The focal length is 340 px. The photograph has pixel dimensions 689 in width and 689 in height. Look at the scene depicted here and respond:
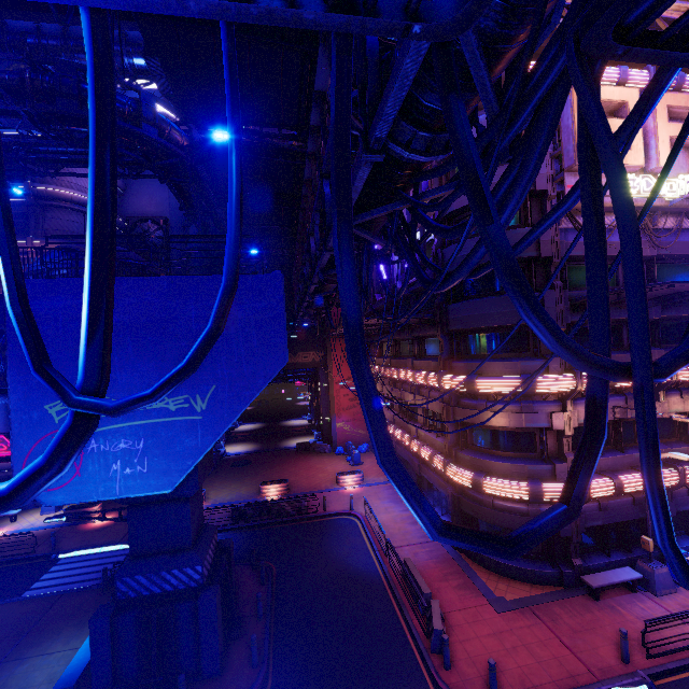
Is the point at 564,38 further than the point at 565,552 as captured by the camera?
No

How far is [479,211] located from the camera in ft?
4.91

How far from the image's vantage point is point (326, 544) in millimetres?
20094

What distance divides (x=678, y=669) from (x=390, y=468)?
1772 cm

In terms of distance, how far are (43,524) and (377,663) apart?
25.5 m

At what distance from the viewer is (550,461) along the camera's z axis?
51.2 ft

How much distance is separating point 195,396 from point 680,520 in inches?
933

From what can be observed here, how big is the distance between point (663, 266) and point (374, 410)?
2318cm

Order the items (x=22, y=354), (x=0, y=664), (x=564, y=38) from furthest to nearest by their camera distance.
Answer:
(x=0, y=664) > (x=22, y=354) > (x=564, y=38)

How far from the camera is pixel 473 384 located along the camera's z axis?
1614cm

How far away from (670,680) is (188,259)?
143 feet

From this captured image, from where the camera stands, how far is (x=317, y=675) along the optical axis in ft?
39.3

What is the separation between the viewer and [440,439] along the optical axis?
66.7 ft

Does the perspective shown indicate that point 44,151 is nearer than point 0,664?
No

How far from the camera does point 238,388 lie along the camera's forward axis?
33.1ft

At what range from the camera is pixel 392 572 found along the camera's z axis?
16.9m

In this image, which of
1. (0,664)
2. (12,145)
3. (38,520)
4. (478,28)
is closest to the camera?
(478,28)

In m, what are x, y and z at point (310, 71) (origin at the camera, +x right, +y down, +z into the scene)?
(-0.94, -7.53, 9.51)

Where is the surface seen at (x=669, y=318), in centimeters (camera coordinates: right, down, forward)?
(1616, -131, 1716)

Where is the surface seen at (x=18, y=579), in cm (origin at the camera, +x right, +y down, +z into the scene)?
(-1747, 1262, 1848)

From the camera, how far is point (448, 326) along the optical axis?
18.3 metres

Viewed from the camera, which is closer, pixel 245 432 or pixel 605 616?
pixel 605 616

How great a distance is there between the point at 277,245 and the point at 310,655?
2304 centimetres
